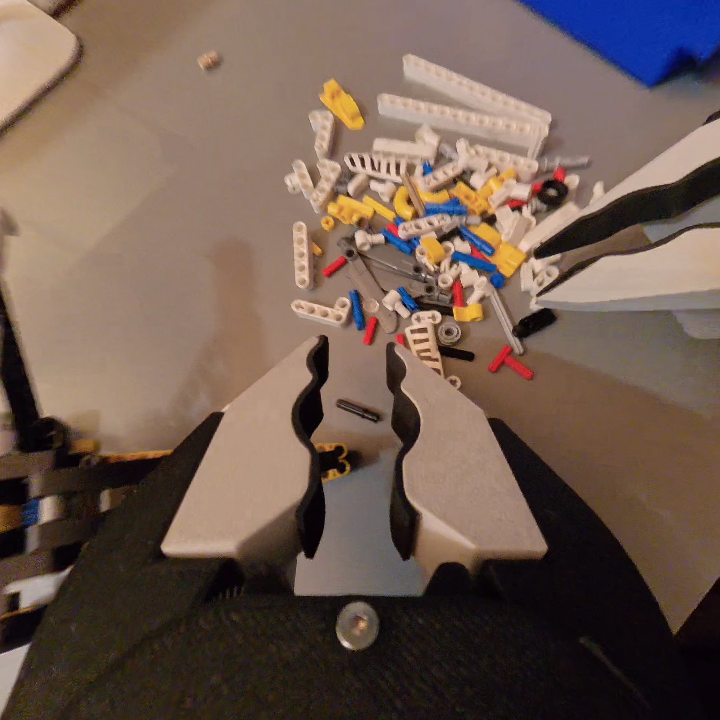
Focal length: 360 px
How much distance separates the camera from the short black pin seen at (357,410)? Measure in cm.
18.3
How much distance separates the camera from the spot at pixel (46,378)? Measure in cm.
22.1
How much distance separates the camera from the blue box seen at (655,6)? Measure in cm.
19.5
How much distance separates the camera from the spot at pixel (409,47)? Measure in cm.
26.0
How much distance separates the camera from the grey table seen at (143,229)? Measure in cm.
24.6
